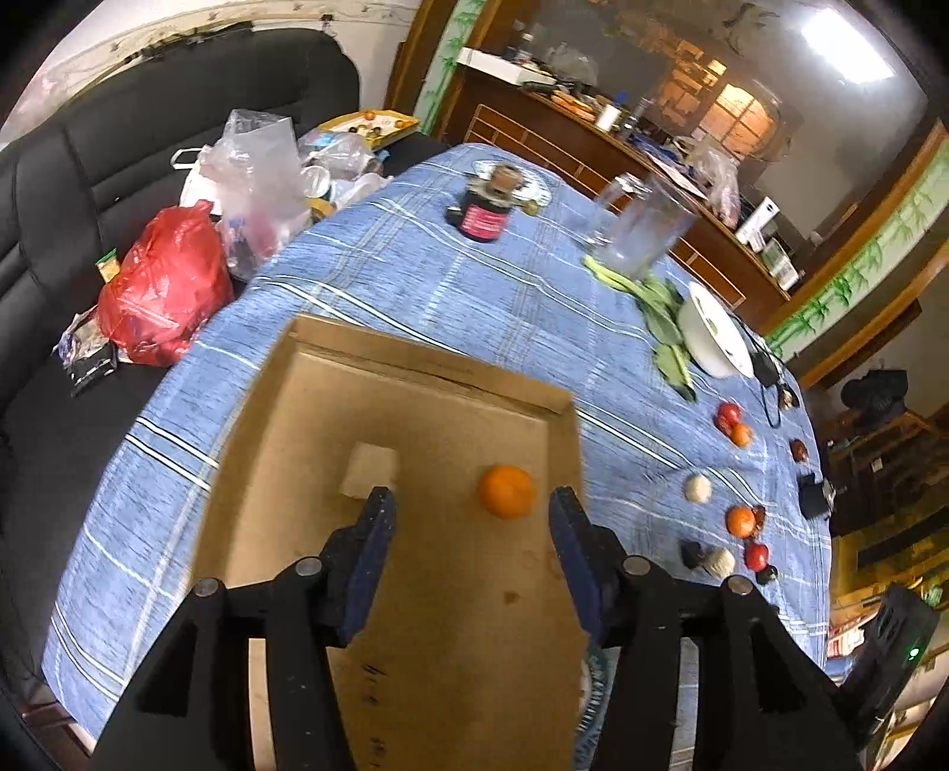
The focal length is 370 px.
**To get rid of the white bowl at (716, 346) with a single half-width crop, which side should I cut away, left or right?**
right

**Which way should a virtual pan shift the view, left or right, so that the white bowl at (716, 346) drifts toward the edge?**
left

